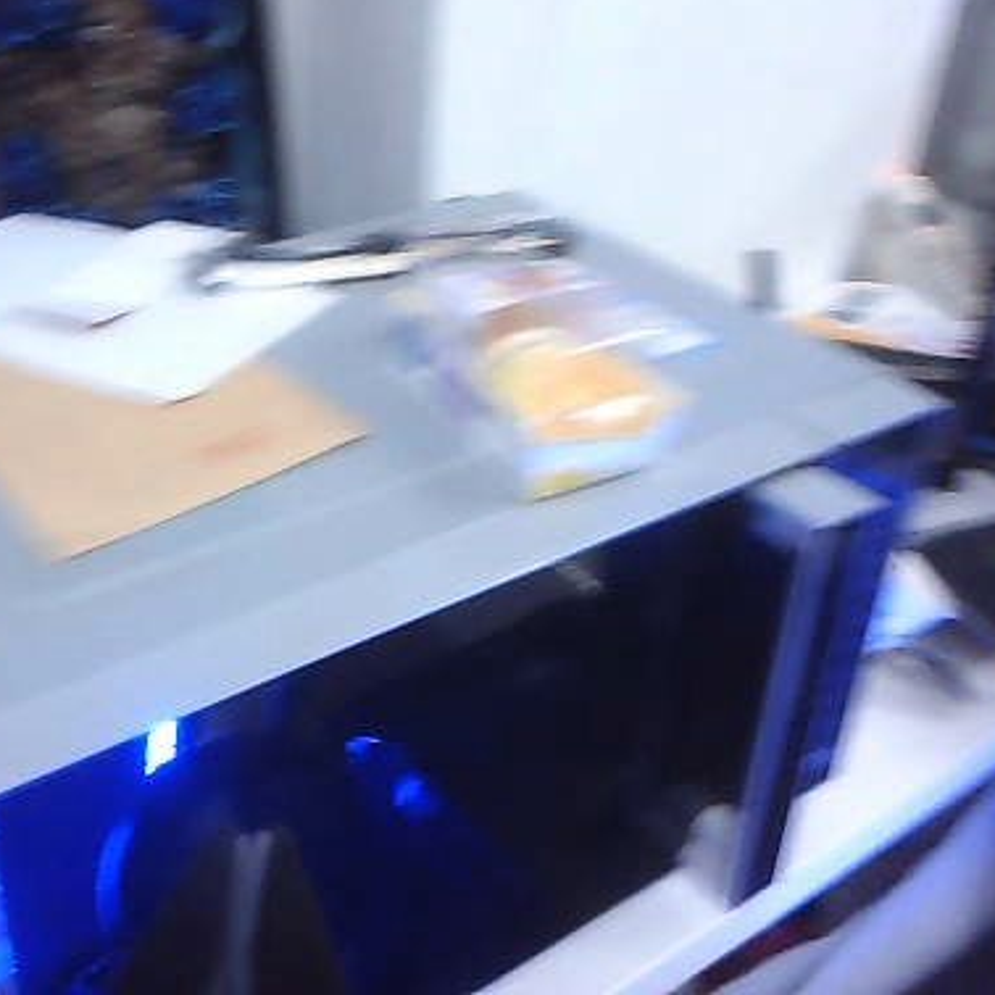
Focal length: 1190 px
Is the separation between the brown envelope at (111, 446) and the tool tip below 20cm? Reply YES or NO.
NO

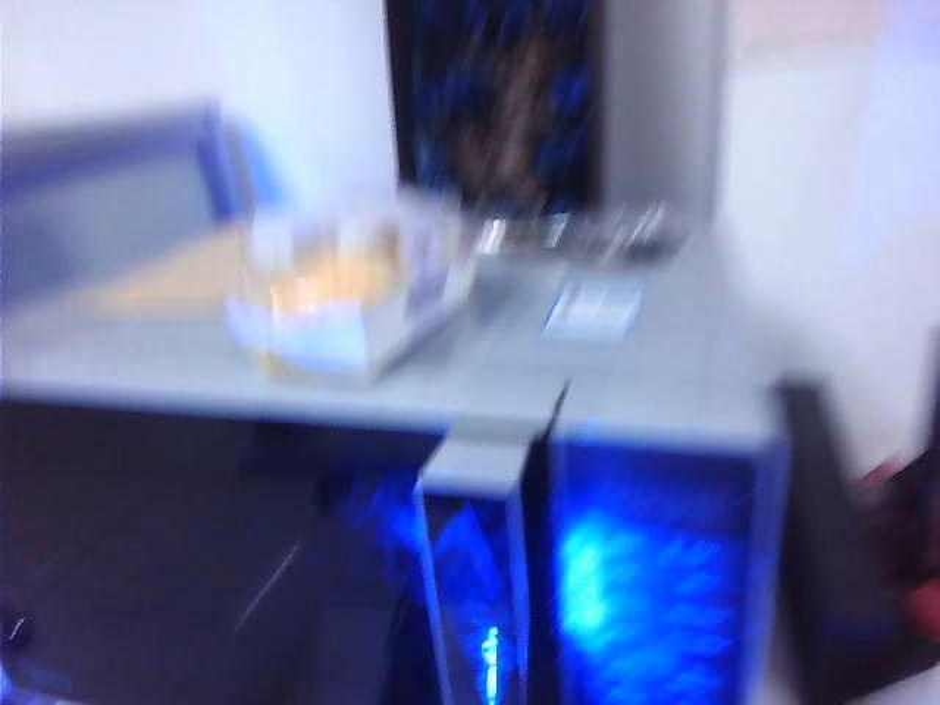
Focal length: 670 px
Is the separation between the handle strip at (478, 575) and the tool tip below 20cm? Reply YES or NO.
YES

